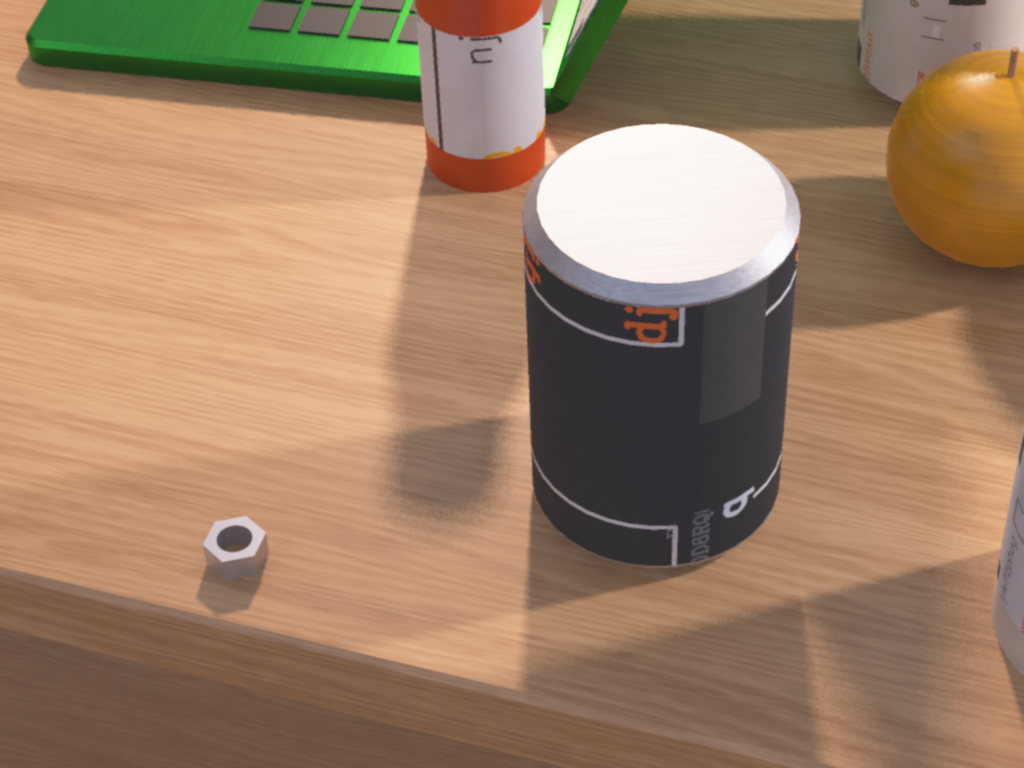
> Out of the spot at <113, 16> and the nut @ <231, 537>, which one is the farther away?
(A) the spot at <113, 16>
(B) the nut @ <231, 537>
A
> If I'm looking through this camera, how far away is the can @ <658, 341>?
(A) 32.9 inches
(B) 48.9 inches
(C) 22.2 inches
C
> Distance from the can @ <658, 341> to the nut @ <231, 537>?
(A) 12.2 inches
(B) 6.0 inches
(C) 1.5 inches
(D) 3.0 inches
B
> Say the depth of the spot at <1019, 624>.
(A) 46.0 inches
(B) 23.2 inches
B
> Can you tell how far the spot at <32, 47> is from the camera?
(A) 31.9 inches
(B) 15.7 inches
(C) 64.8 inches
A
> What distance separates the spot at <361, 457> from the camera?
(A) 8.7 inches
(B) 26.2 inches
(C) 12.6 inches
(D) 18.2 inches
B
